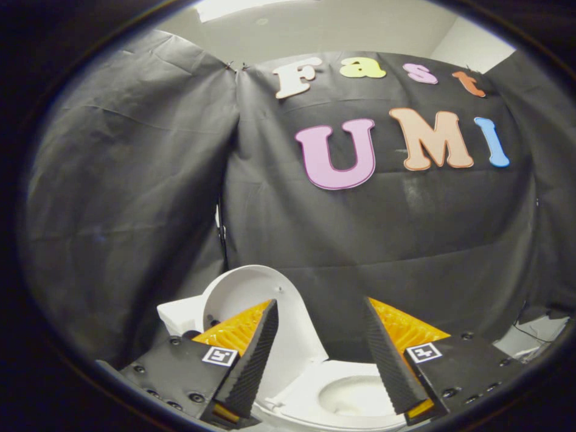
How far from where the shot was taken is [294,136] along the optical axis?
2.493 feet

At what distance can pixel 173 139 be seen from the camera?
23.21 inches

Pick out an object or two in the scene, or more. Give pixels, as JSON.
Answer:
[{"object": "white ceiling", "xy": [324, 28]}, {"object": "white toilet tank", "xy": [179, 316]}]

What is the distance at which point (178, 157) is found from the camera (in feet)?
1.970

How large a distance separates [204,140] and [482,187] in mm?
1132

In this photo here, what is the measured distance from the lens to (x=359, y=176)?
0.661 meters

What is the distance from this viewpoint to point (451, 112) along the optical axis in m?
0.534

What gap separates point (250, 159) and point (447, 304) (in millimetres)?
1067

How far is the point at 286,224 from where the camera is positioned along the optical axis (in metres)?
0.733

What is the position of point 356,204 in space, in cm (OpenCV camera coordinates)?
(23.7, -4.7, 66.3)

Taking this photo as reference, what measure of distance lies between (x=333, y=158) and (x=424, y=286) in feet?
2.142

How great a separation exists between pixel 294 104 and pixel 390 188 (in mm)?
589

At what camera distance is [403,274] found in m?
0.593

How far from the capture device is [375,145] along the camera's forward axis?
0.641 meters

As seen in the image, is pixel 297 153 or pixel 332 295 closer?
pixel 332 295

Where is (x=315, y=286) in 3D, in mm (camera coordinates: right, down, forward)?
(95, 294, 681)

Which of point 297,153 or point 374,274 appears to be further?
point 297,153
